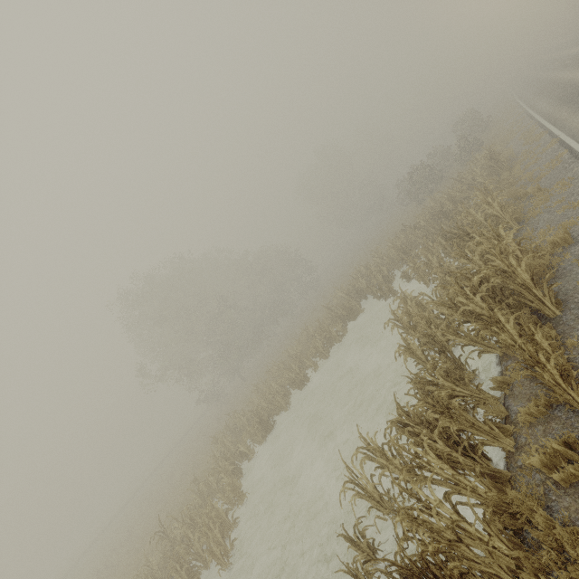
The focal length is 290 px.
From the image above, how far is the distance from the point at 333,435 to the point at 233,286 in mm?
32466

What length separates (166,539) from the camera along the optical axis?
1235cm

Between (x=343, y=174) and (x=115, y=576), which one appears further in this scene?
(x=343, y=174)

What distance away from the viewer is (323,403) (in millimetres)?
14641

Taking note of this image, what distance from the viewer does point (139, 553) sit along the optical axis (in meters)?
16.1

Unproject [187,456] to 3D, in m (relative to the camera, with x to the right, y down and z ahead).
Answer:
(-9.87, 16.19, 28.08)

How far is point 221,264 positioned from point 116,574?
1173 inches

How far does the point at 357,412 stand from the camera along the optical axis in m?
11.3

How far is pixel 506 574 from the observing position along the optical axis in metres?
3.70

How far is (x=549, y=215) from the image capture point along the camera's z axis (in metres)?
9.23

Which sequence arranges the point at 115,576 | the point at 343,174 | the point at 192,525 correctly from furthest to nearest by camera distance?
the point at 343,174, the point at 115,576, the point at 192,525

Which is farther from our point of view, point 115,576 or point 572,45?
point 572,45

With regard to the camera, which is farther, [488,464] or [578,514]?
[488,464]

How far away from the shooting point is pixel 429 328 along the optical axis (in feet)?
28.0

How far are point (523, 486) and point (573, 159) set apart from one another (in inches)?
493

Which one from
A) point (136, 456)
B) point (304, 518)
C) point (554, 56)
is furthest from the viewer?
point (136, 456)

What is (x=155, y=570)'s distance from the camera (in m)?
10.9

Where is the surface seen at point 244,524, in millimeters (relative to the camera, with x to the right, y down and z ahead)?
(-1773, 9294, 11461)

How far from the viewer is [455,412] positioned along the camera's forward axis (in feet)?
16.8

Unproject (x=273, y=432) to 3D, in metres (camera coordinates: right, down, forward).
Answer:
(-0.87, 7.88, 15.91)
